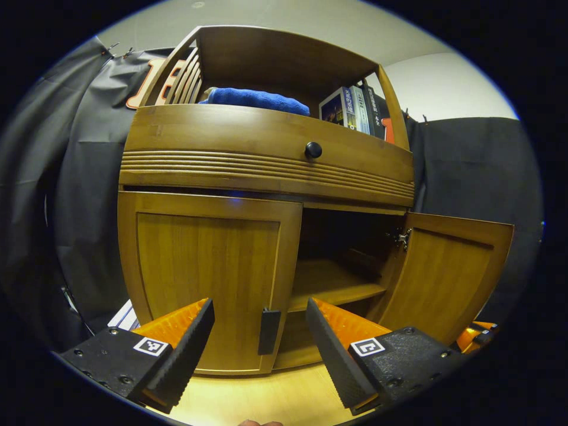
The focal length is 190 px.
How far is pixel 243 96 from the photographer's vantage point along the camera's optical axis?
0.248 meters

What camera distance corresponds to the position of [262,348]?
0.287m

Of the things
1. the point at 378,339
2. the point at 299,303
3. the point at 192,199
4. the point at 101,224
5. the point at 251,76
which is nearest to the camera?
the point at 378,339

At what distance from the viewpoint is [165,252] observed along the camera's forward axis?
0.218m

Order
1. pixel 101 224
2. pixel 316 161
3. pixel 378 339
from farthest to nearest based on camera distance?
1. pixel 101 224
2. pixel 316 161
3. pixel 378 339

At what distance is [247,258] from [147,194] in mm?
171

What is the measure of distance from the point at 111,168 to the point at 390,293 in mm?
857

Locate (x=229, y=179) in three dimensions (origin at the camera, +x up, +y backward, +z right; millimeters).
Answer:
(48, -228, -68)

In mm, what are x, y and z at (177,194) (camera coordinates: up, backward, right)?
(27, -211, -134)

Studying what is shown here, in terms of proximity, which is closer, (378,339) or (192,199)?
(378,339)

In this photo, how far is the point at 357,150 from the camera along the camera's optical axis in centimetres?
27.7

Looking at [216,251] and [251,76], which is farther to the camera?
[251,76]

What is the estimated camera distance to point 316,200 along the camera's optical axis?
0.889 feet

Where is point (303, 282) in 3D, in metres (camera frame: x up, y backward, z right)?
(-0.185, -0.419, 0.049)

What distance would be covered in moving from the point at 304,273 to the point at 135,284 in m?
0.398

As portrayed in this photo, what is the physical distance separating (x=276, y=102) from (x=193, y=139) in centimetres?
15.6

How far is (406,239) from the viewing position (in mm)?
341

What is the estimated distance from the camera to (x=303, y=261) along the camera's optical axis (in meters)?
0.576

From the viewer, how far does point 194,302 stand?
23.9 cm

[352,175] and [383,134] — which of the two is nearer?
[352,175]

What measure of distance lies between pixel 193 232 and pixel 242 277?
4.07 inches

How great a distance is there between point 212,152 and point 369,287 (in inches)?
17.67

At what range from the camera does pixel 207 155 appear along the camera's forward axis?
217mm
